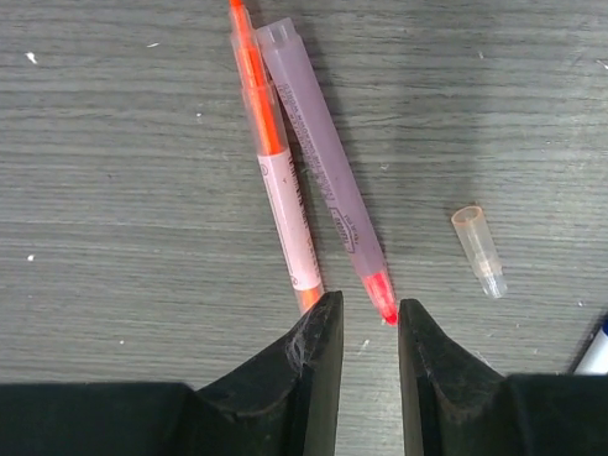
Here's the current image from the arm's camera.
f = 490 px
(1) Which way — right or left — should the gripper move to line up with the orange-red pen at <274, 156>?
Solution: left
(2) Tell me: does a rightward step of the gripper take it away from the translucent pink pen at <286, 54>?
Solution: yes
(3) which way does the orange-red pen at <274, 156> move in the image to get to the translucent pink pen at <286, 54>, up or down?
Solution: up
